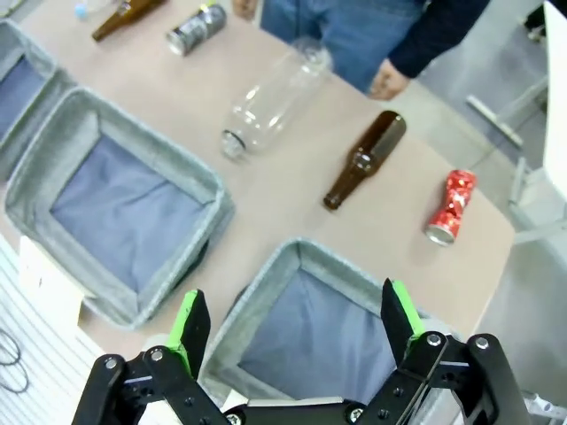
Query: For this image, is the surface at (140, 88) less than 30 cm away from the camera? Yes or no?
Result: No.
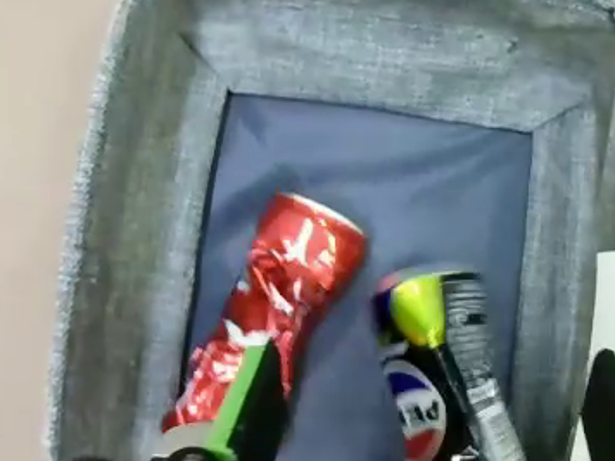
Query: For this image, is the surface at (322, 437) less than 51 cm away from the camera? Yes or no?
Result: Yes.
